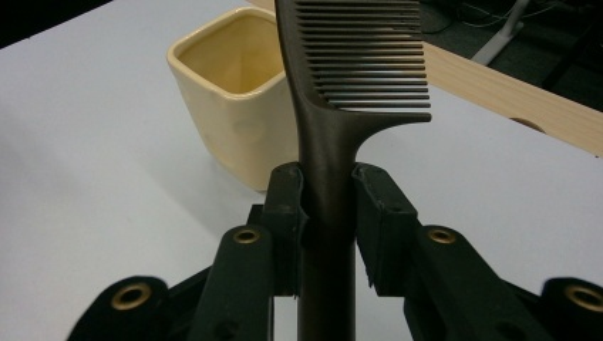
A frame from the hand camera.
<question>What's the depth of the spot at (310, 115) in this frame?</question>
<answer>3.3 in.</answer>
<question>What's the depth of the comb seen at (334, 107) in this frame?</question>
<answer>3.4 in.</answer>
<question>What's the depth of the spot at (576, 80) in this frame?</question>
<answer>49.2 in.</answer>
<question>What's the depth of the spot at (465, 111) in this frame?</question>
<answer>11.9 in.</answer>
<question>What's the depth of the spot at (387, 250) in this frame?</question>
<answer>2.7 in.</answer>
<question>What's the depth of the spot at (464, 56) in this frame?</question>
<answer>53.6 in.</answer>
